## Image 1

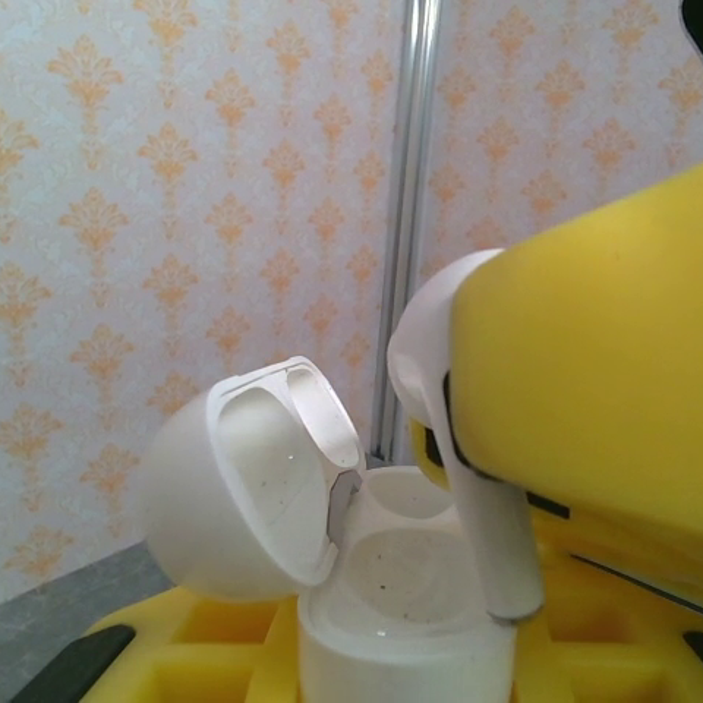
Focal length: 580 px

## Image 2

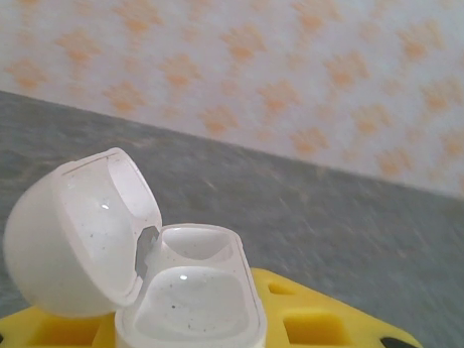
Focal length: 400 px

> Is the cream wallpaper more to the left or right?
right
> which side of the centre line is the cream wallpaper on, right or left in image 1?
left
